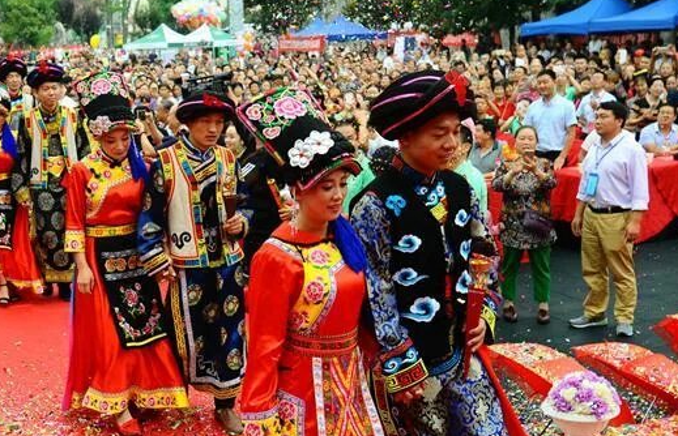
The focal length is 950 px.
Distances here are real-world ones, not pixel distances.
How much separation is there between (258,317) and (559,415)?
2104mm

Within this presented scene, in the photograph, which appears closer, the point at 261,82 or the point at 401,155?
the point at 401,155

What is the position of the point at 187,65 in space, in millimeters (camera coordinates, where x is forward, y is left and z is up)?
(29602, 4755, 4765)

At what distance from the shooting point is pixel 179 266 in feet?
16.6

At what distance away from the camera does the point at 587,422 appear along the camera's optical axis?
4.48 metres

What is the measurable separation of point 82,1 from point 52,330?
47.2m

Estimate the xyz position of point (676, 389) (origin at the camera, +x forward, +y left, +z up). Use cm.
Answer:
(541, -189, -97)

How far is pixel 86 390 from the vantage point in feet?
16.9

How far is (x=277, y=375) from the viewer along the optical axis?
3.00m

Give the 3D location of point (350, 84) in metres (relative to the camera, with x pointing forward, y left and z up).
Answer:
(18.44, -0.22, 2.58)

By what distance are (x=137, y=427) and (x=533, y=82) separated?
8688 mm

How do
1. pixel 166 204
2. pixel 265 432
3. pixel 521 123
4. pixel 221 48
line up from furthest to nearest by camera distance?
pixel 221 48 > pixel 521 123 > pixel 166 204 > pixel 265 432

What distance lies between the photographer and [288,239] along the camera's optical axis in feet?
10.0

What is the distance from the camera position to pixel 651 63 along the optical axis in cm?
1674

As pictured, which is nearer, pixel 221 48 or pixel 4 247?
pixel 4 247

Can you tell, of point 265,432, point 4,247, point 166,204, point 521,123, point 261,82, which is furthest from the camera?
point 261,82

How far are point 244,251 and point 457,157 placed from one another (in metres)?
1.47

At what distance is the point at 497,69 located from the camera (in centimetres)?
1842

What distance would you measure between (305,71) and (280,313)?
14557 millimetres

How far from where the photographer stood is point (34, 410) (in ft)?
18.0

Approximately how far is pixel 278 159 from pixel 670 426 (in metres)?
2.98

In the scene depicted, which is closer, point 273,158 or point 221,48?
point 273,158

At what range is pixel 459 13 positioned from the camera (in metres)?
27.2
